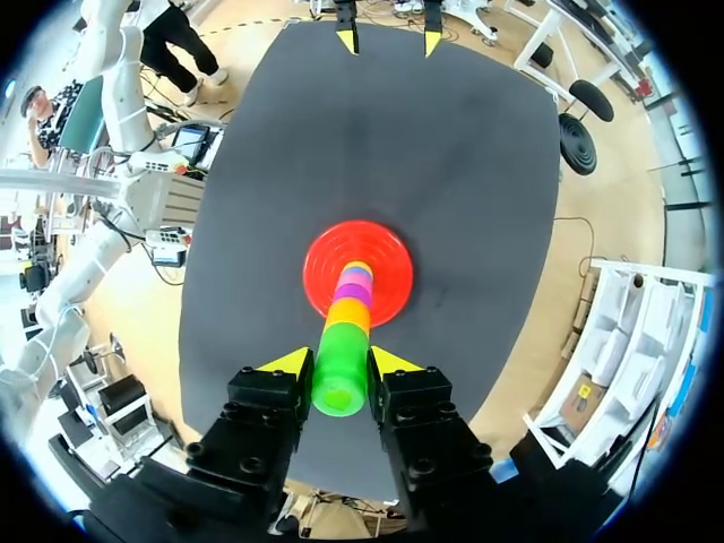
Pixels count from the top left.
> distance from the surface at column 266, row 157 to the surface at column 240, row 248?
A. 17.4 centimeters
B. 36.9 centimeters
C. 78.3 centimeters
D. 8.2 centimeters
A. 17.4 centimeters
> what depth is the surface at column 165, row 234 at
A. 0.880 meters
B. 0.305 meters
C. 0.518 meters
C. 0.518 meters
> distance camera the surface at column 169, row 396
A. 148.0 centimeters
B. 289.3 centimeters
A. 148.0 centimeters
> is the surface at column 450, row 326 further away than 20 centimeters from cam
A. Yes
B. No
A. Yes
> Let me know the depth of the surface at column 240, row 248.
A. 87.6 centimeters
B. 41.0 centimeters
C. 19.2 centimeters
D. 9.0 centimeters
B. 41.0 centimeters
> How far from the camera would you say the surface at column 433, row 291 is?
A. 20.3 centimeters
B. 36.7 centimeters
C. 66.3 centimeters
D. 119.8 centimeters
B. 36.7 centimeters
